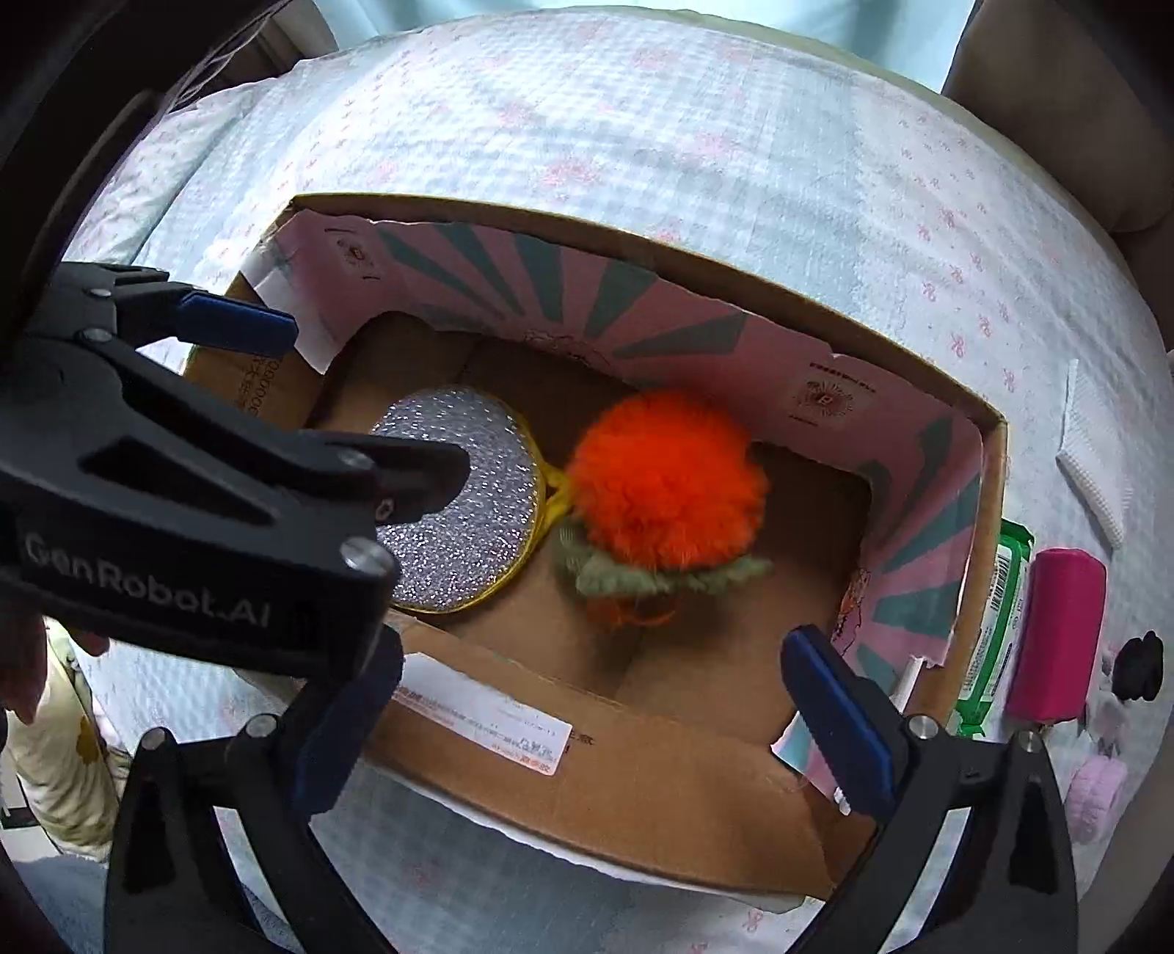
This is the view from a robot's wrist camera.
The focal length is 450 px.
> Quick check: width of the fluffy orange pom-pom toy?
2.9in.
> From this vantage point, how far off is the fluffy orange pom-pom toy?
5.8in.
